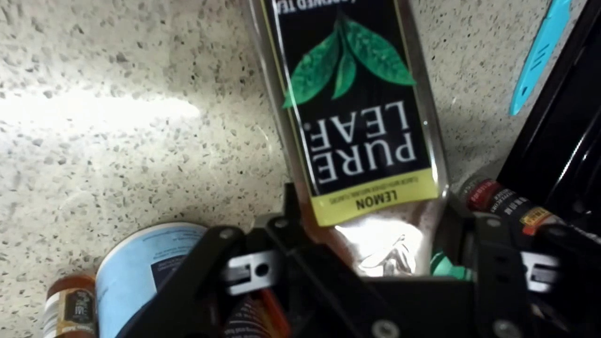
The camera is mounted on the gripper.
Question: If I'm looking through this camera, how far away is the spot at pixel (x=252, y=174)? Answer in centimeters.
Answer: Approx. 23.6 cm.

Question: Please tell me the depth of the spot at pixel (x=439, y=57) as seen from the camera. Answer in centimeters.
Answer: Approx. 26.8 cm.

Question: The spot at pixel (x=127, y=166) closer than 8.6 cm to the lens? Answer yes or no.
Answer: No.

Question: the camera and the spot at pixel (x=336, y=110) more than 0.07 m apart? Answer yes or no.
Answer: Yes.

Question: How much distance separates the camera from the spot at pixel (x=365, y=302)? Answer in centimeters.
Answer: Approx. 7.6 cm.

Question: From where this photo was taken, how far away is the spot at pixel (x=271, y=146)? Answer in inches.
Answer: Approx. 9.1 in.

